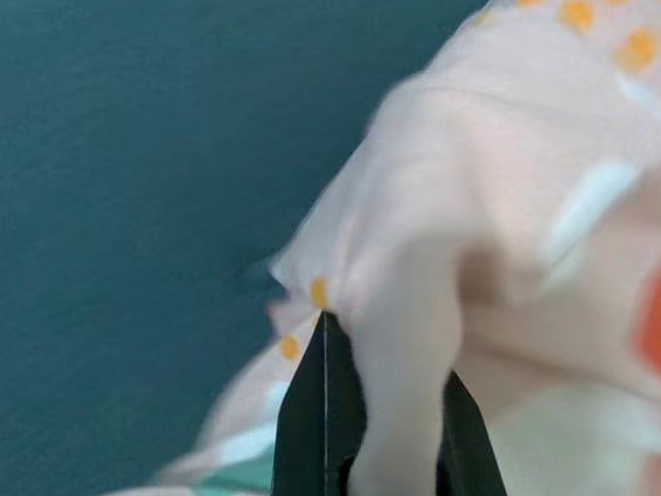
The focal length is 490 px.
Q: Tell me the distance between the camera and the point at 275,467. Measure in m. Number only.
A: 0.064
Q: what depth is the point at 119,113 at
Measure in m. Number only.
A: 0.215
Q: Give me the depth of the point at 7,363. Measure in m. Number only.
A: 0.229
